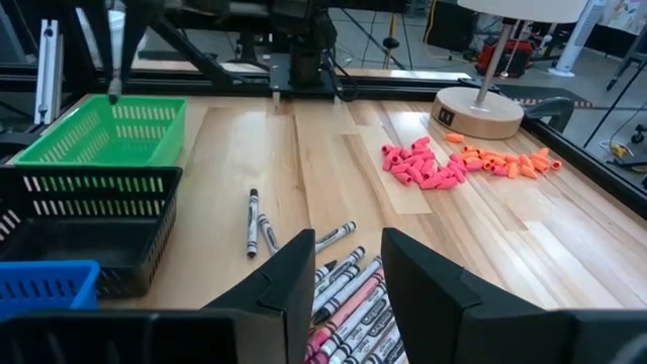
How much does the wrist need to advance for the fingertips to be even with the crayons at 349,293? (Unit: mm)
Roughly 115 mm
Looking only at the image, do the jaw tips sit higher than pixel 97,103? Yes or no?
No
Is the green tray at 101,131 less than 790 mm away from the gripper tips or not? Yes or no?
Yes
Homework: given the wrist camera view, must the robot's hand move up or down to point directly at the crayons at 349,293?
Down
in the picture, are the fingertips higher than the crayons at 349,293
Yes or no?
Yes
